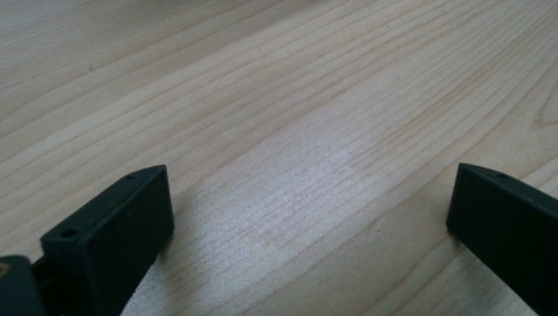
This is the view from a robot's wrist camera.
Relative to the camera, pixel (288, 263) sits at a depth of 0.11 metres.
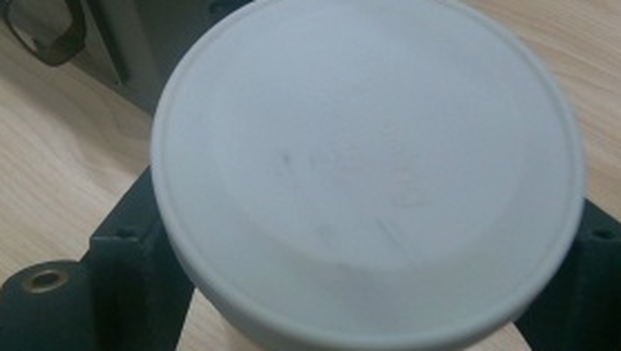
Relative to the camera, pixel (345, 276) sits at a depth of 0.06 metres.
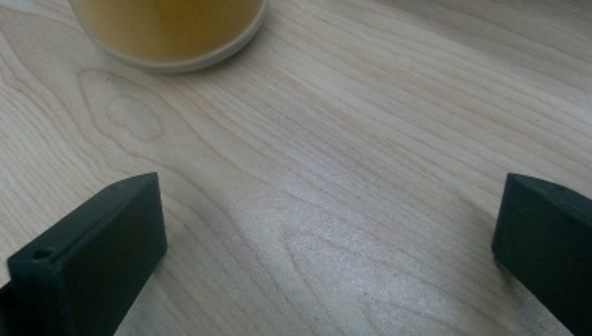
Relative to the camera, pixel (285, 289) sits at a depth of 0.12 metres.
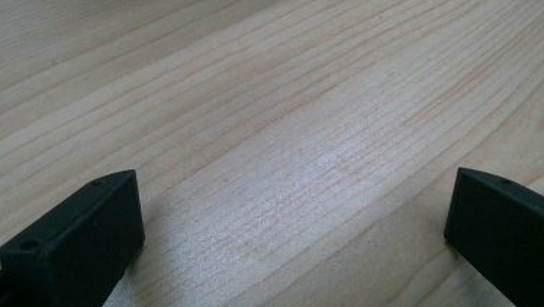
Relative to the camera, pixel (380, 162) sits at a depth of 0.14 metres.
